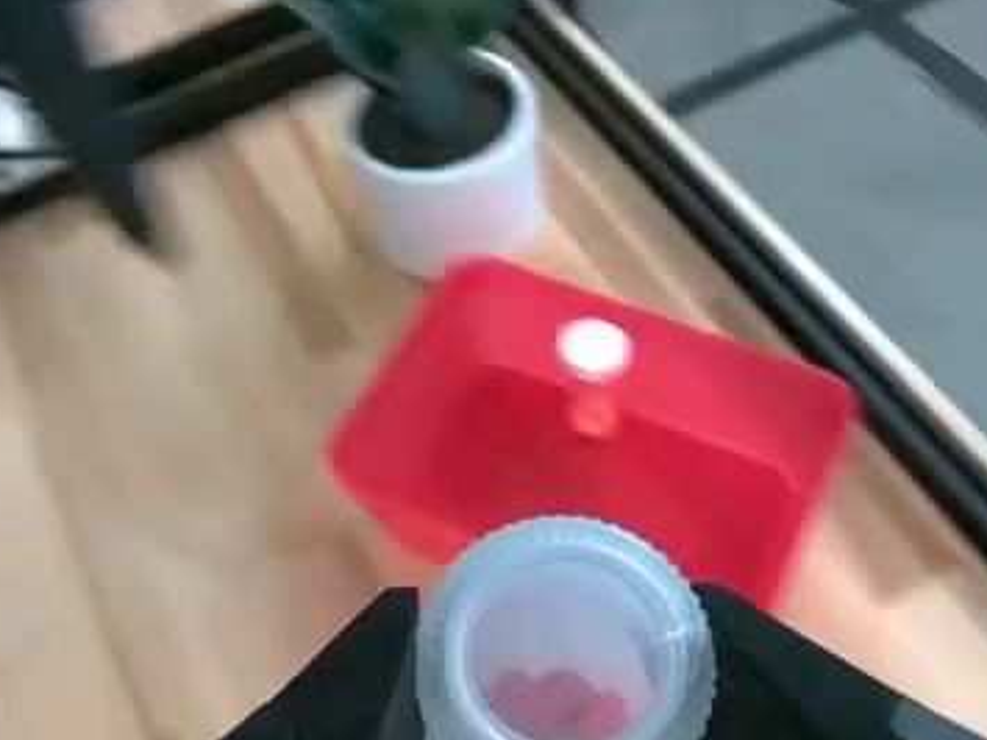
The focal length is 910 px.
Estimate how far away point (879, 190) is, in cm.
154.4
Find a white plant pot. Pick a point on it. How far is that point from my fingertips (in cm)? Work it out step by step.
Where the fingertips would meet: pixel (573, 639), depth ≈ 10.9 cm
White plant pot: pixel (462, 210), depth ≈ 44.5 cm
Ahead = object depth - fingertip depth = 44.5 - 10.9 = 33.6 cm
Right of the fingertips ≈ -2.1 cm
Down from the fingertips ≈ -15.2 cm
Total distance = sqrt(ahead^2 + right^2 + down^2) = sqrt(33.6^2 + (-2.1)^2 + (-15.2)^2) = 36.9 cm
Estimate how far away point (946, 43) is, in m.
1.703
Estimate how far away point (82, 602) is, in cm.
42.1
